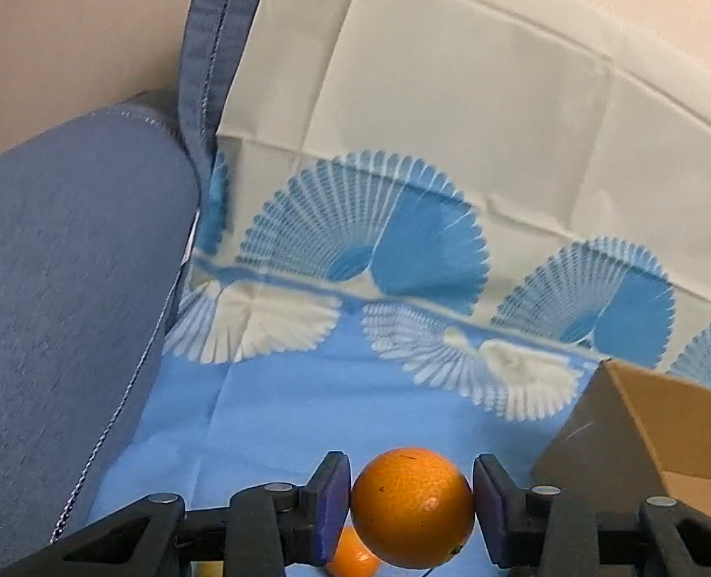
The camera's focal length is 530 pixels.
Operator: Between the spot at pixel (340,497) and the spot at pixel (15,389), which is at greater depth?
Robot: The spot at pixel (15,389).
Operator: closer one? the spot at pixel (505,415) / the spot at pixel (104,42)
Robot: The spot at pixel (505,415).
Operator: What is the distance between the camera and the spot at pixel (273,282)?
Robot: 0.583 m.
